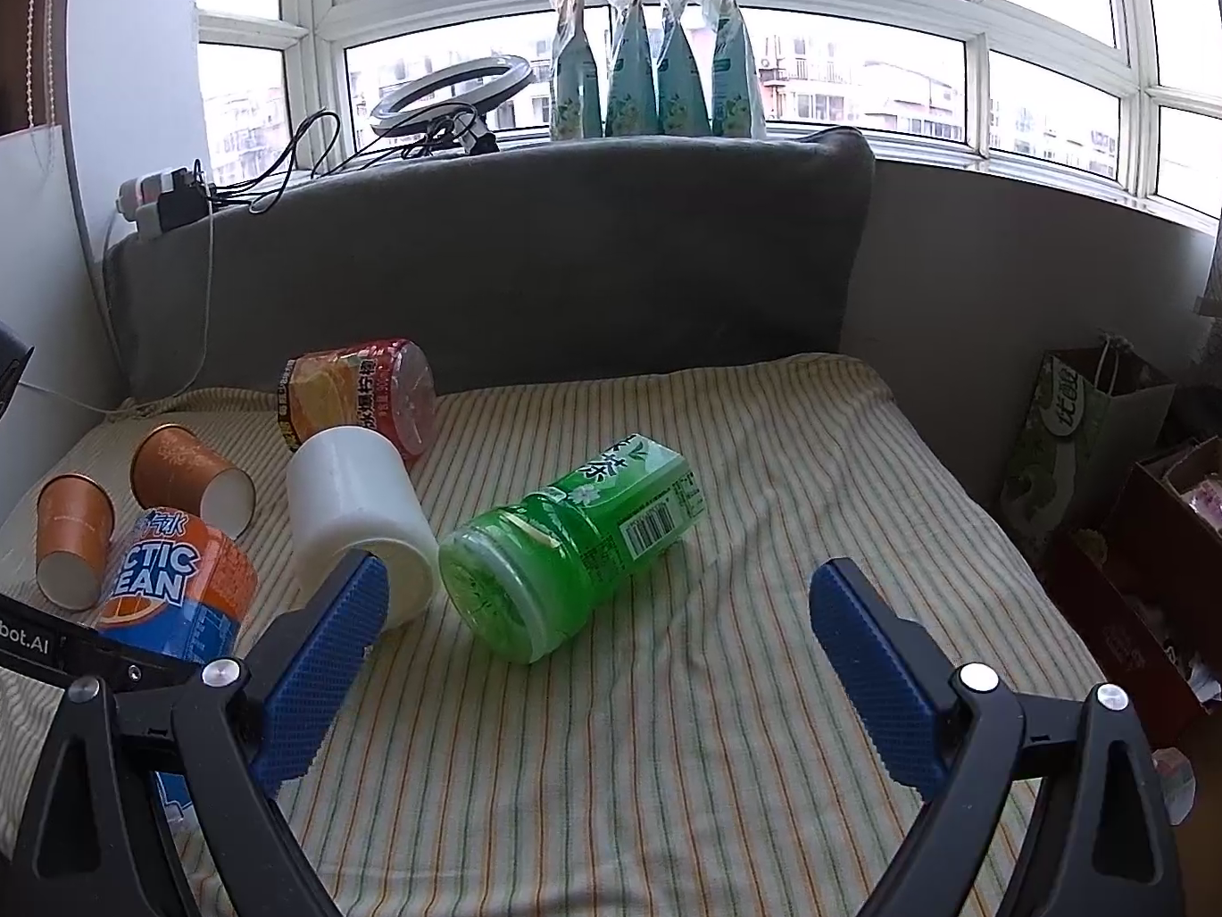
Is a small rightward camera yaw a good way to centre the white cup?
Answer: no
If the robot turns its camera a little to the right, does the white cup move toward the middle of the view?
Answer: no
